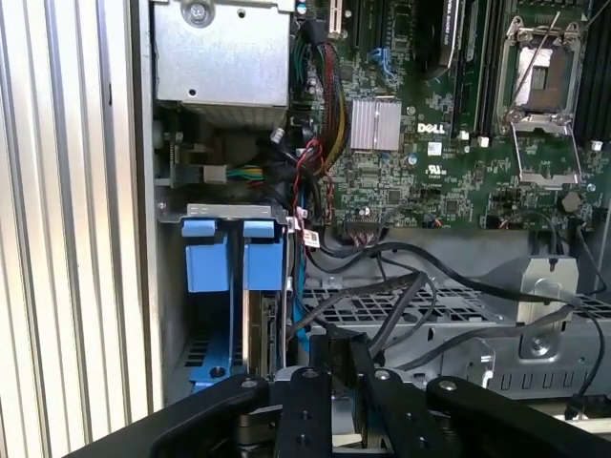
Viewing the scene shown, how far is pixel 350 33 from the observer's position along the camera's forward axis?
0.32 m

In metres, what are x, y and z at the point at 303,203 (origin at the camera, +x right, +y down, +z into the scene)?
(-0.001, -0.024, 0.297)

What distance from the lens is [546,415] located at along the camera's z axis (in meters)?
0.09

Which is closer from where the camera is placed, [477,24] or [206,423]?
[206,423]

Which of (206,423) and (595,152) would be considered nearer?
(206,423)

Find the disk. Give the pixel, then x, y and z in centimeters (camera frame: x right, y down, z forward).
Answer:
[260,334], at (-2.6, 5.8, 22.0)

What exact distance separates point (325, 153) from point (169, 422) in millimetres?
223

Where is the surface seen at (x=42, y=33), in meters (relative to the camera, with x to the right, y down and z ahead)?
(-0.214, -0.163, 0.304)

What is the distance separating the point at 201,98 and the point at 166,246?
82 millimetres

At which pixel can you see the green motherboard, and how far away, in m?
[430, 162], 0.351 m

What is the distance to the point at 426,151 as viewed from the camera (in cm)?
34.8

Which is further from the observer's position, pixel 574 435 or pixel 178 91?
pixel 178 91

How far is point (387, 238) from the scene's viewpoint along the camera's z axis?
0.37 meters

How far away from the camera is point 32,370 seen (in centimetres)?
34.7

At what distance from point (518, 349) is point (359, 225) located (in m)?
0.17

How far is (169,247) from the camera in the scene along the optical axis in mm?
217

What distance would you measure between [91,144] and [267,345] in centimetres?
23.9

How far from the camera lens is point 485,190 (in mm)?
365

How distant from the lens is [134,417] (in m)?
0.37
